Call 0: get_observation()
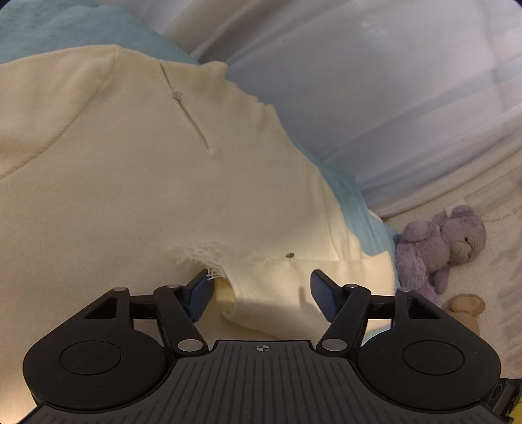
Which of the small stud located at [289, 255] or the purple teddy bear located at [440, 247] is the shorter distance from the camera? small stud
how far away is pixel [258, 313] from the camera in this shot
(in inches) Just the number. 5.8
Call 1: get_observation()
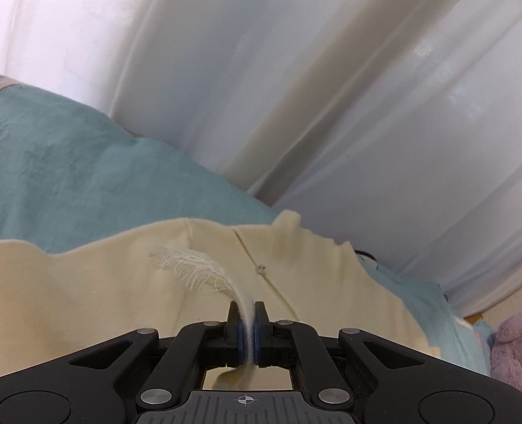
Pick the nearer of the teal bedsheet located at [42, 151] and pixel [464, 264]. teal bedsheet located at [42, 151]
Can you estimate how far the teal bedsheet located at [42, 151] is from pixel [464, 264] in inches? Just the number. 32.6
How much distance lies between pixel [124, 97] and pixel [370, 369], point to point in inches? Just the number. 16.3
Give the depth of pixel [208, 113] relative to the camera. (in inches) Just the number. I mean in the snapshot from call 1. 15.3
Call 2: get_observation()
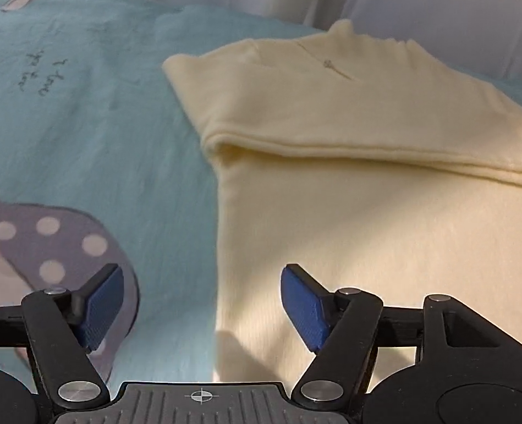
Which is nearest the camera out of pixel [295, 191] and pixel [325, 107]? pixel [295, 191]
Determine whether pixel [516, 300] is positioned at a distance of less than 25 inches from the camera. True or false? true
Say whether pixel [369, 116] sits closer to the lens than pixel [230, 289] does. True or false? false
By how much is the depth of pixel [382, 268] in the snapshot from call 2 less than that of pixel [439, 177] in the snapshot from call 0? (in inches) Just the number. 16.2
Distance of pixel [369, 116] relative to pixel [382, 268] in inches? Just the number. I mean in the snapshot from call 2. 6.0
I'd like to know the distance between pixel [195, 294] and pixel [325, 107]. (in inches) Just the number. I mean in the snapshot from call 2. 8.0
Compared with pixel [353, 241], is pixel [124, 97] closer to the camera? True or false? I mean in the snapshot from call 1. true
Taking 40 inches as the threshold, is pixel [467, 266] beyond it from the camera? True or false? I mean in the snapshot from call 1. false
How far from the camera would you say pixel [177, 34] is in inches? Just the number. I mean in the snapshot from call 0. 10.5
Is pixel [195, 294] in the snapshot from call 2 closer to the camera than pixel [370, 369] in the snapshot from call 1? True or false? false
